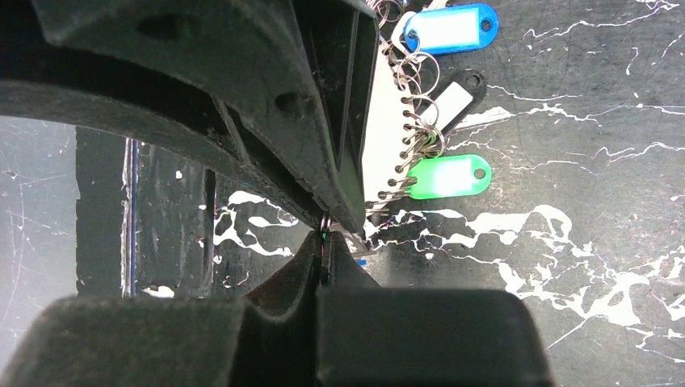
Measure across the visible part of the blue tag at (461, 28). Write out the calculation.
Real size: about 4.8 cm
Edge pixels: (405, 36), (498, 23)
Size in the image = sqrt((498 - 405)^2 + (36 - 23)^2) = 94 px
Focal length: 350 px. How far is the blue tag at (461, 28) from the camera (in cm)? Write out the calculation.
Depth = focal length * real size / size in the image = 350 * 4.8 / 94 = 17.9 cm
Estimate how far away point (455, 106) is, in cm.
18.9
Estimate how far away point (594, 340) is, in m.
0.18
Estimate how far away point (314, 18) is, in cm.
9.5
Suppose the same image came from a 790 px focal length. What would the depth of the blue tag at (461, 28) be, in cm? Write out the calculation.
Depth = focal length * real size / size in the image = 790 * 4.8 / 94 = 40.3 cm
